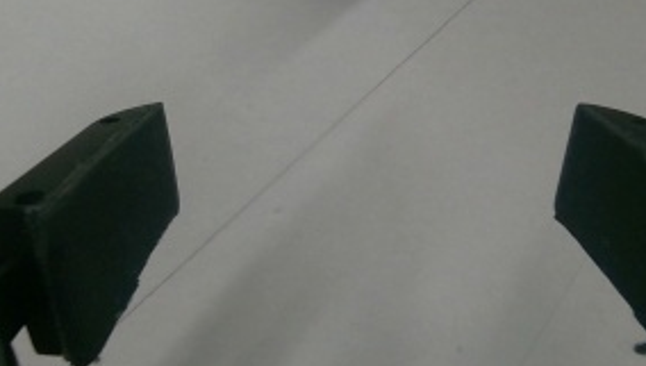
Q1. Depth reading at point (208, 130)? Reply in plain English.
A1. That's 0.17m.

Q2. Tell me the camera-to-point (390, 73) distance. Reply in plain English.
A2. Point (390, 73) sits about 0.19m away.

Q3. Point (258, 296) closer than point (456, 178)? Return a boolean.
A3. true

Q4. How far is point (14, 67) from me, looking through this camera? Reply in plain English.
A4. 0.17m or so.

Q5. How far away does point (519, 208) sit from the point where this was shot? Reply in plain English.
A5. About 0.17m from the camera.

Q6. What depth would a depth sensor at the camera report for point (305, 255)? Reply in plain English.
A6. 0.15m or so.

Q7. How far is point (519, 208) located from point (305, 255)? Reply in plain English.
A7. About 0.07m apart.

